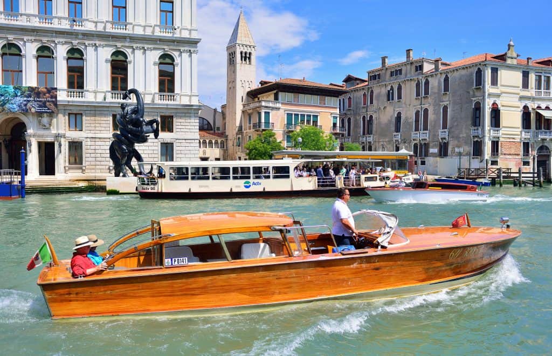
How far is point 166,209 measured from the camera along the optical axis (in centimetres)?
2072

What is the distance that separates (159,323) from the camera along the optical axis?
6824mm

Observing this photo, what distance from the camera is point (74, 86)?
3164 cm

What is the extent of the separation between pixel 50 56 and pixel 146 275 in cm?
2916

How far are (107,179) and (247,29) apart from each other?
41611 mm

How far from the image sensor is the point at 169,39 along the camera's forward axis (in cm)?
3278

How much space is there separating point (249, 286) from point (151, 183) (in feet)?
64.6

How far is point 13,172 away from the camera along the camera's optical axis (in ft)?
99.0

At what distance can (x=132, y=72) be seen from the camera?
3244 cm

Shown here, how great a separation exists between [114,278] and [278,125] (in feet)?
152

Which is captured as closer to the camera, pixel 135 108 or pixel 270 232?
pixel 270 232

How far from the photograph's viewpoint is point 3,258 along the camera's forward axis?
10781 mm

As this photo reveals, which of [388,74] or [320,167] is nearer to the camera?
[320,167]

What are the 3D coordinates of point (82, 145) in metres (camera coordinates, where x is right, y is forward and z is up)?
(-12.97, 31.77, 2.18)

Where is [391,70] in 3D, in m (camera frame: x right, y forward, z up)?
(12.79, 52.50, 11.83)

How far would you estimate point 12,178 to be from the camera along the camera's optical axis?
90.3 ft

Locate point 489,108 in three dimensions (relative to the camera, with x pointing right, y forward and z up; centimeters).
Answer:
(1936, 4312, 634)

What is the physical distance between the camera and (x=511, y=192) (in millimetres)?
30406

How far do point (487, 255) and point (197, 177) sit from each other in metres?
19.0

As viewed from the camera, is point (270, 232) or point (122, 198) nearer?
point (270, 232)

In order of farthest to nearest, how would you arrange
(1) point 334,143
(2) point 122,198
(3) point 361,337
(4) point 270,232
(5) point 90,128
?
(1) point 334,143 > (5) point 90,128 > (2) point 122,198 > (4) point 270,232 > (3) point 361,337

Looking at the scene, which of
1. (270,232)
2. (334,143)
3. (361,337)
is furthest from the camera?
(334,143)

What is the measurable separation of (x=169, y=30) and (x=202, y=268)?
29.5 m
